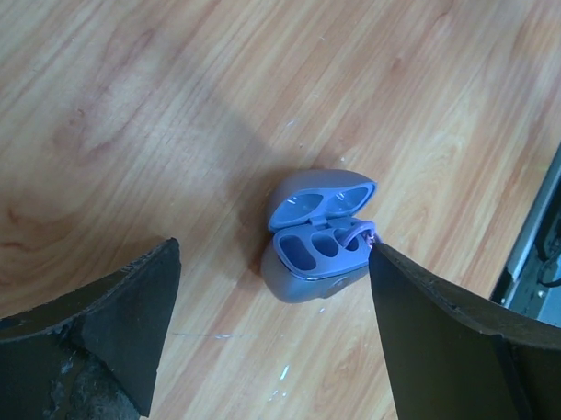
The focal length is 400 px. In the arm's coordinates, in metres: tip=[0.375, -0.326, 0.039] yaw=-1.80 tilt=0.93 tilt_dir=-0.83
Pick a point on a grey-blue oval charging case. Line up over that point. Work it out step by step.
Grey-blue oval charging case: pixel (317, 199)
Where the gripper would land: (234, 234)
Error right in the image: about 0.028 m
Error up in the image: about 0.015 m
Image right, in the arm's axes = (cos(yaw), sin(yaw)) = (cos(-1.80), sin(-1.80)) = (-0.227, -0.974)
Image up, in the arm's axes = (-sin(yaw), cos(yaw)) = (0.974, -0.227)
Move = error right * image right + error up * image up = 0.028 * (-0.227, -0.974) + 0.015 * (0.974, -0.227) = (0.008, -0.031) m
New position = tip + move = (0.375, -0.326) + (0.008, -0.031) = (0.383, -0.357) m
Length of the move = sqrt(0.008^2 + (-0.031)^2) = 0.032 m
Lined up before the move (within 0.02 m)? 0.032 >= 0.02, so no
